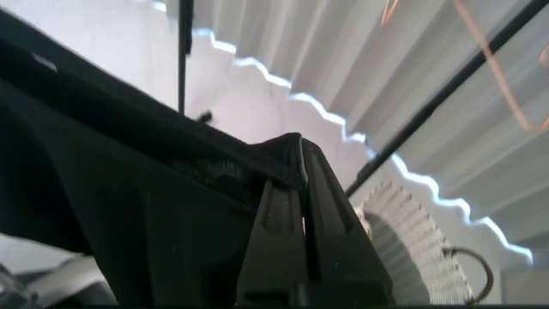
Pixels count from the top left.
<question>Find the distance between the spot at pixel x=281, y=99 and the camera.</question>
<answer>Estimated at 1.592 metres.</answer>
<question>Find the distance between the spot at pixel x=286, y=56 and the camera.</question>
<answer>Estimated at 1.518 metres.</answer>
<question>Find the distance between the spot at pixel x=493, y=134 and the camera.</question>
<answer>Estimated at 1.146 metres.</answer>
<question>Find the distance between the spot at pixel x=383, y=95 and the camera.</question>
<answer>Estimated at 1.314 metres.</answer>
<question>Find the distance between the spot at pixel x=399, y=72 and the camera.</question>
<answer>Estimated at 1.210 metres.</answer>
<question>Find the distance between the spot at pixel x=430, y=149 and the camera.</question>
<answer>Estimated at 1.361 metres.</answer>
